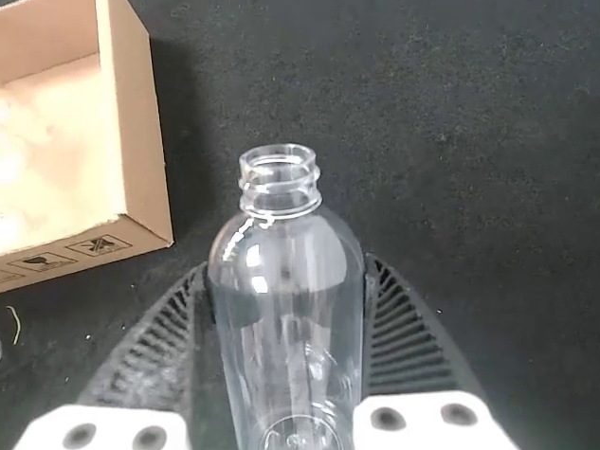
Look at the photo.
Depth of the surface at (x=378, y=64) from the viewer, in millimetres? 249 millimetres.
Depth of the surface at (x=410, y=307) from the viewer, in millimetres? 108 millimetres.
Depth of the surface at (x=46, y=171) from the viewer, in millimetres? 265 millimetres.
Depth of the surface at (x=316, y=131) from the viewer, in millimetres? 243 millimetres.
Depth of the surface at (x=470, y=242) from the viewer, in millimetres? 209 millimetres.
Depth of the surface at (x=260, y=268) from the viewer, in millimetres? 111 millimetres.
